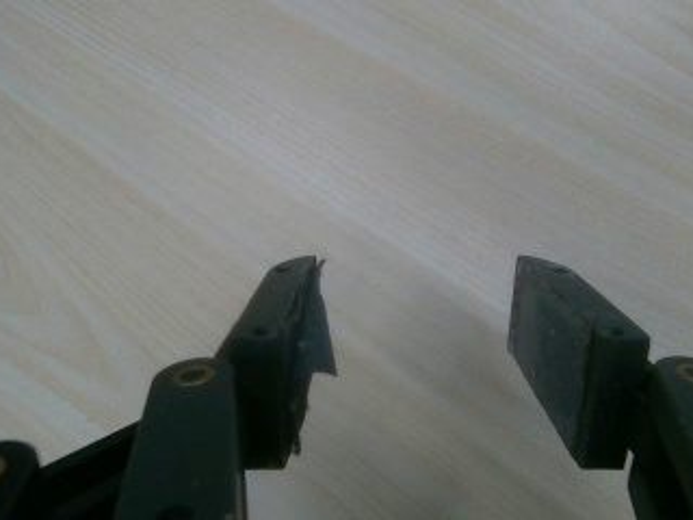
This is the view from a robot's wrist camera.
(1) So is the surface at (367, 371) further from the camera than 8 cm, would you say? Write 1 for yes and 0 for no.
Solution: 1
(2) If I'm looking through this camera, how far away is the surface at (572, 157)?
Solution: 14.0 cm.
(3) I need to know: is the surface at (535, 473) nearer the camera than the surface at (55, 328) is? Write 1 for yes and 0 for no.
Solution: 1
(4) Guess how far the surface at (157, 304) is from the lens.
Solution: 14.7 cm.
